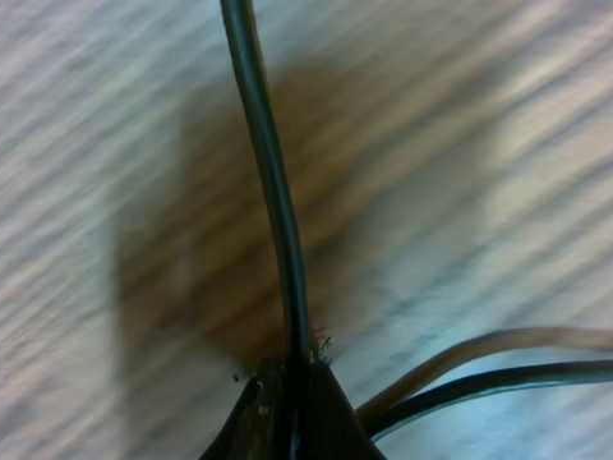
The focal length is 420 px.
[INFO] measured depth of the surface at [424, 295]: 0.10 m
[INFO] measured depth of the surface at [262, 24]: 0.08 m
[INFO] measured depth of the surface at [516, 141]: 0.09 m
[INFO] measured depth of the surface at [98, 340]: 0.10 m
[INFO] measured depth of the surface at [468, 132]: 0.09 m
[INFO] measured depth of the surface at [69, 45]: 0.08 m
